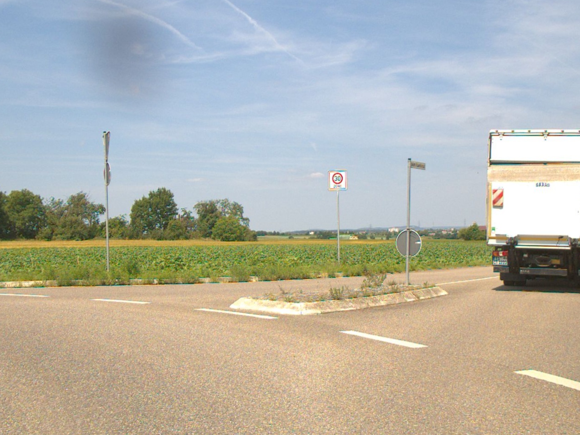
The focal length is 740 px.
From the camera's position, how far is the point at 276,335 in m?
9.70

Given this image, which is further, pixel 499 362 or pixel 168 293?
pixel 168 293

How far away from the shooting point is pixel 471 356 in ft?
27.2

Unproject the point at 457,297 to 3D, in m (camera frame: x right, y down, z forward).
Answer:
(3.56, 1.61, 15.97)

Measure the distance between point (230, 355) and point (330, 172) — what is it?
18.1 metres

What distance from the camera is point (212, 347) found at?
8.62 m

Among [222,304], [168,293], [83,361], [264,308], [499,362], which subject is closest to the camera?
[83,361]

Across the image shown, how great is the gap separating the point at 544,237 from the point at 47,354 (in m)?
12.5

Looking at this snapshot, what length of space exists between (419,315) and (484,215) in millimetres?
5958

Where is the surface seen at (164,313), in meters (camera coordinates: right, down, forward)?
(-2.07, 1.50, 12.14)

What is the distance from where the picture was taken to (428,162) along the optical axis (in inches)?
686

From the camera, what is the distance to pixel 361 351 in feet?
28.0

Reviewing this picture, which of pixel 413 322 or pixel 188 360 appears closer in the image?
pixel 188 360

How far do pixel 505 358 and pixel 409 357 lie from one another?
1.03 m

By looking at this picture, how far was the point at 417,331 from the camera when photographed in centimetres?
1039

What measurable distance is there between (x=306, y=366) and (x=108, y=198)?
1317 centimetres

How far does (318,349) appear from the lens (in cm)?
870

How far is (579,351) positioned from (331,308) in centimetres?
476

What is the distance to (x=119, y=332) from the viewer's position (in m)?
9.80

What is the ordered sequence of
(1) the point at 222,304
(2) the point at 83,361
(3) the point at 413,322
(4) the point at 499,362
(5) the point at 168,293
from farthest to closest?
(5) the point at 168,293, (1) the point at 222,304, (3) the point at 413,322, (4) the point at 499,362, (2) the point at 83,361

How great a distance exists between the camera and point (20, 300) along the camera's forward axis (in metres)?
14.8

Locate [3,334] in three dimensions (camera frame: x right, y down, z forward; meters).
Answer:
(-3.64, 1.42, 9.29)

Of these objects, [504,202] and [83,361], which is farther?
[504,202]
